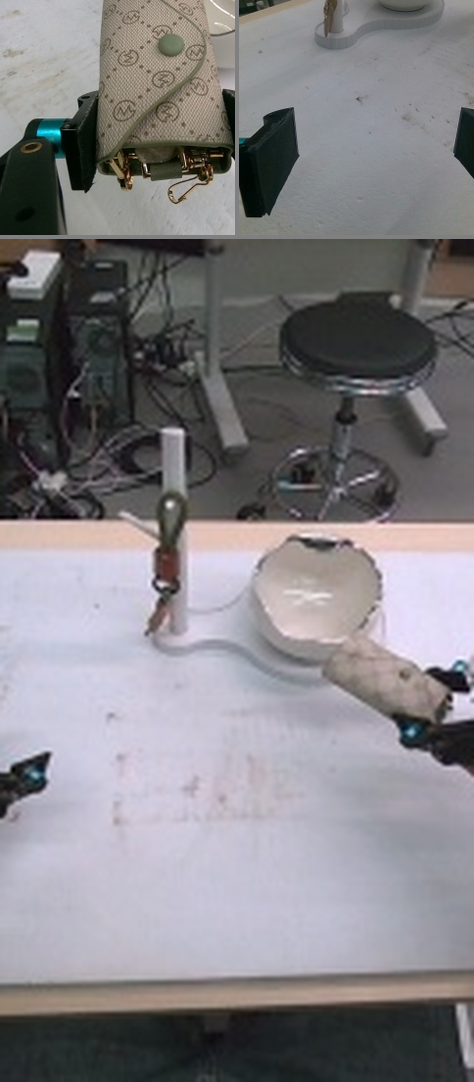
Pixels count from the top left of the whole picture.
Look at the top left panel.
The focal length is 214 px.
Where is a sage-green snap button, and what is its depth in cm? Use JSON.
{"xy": [171, 44], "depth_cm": 9.1}
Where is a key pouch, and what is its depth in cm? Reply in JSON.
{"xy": [159, 82], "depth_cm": 8.9}
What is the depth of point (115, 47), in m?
0.10
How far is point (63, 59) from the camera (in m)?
0.24
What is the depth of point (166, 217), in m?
0.16
